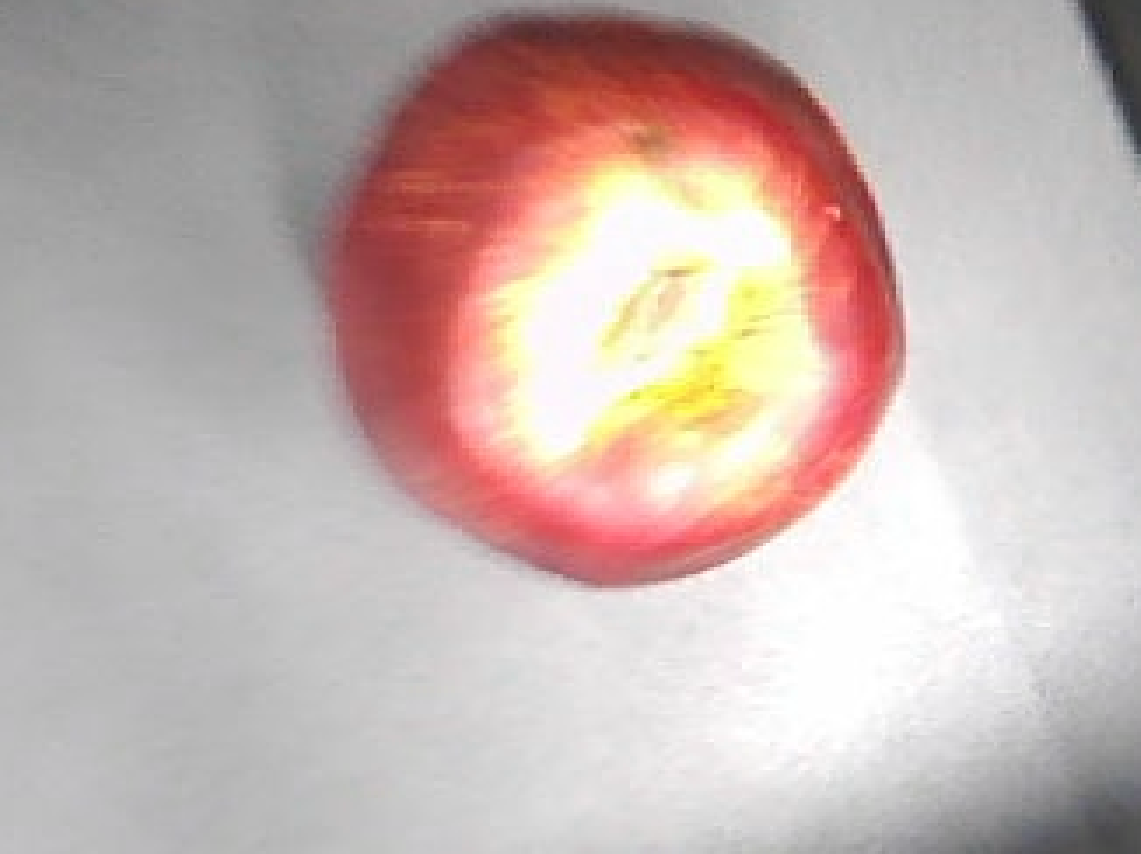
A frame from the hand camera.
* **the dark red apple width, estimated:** 0.064 meters
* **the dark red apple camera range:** 0.187 meters
